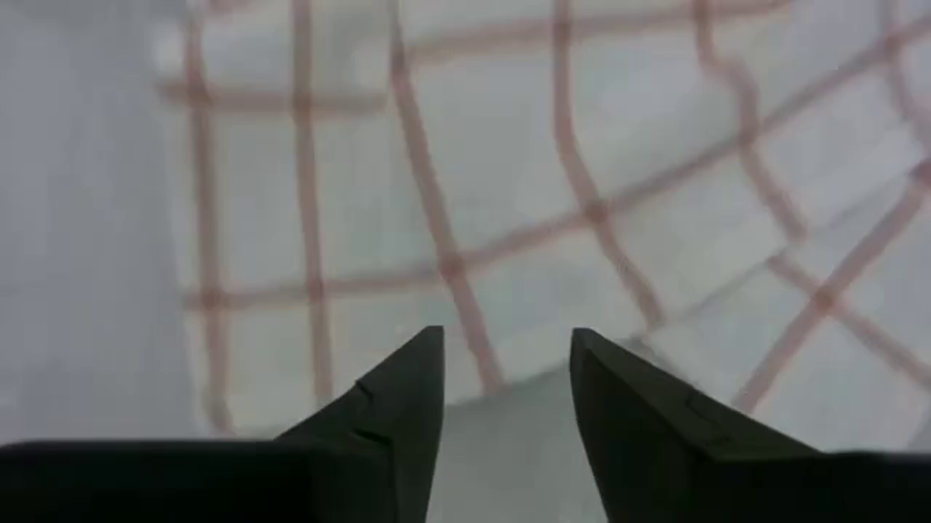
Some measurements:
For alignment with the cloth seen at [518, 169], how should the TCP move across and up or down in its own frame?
Right 8 mm and up 28 mm
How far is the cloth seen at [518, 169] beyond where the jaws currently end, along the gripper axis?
74 mm
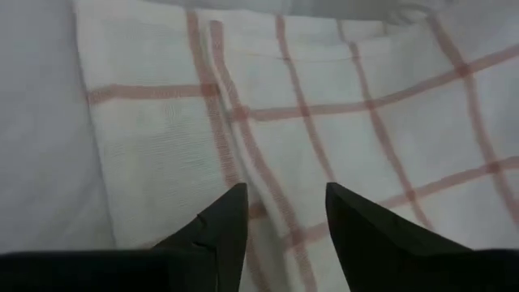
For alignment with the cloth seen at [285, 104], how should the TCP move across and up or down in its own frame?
Right 4 mm and up 26 mm
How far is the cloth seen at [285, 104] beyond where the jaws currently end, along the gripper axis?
54 mm
